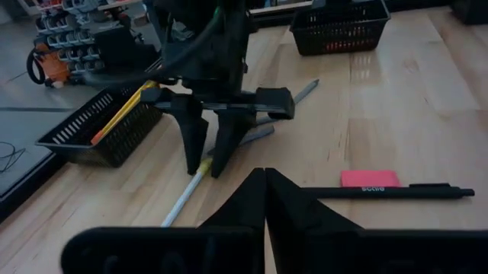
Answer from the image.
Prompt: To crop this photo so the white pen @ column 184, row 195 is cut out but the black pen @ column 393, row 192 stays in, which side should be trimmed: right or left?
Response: Left

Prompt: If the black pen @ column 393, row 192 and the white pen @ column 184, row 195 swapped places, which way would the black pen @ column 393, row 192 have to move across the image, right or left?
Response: Left

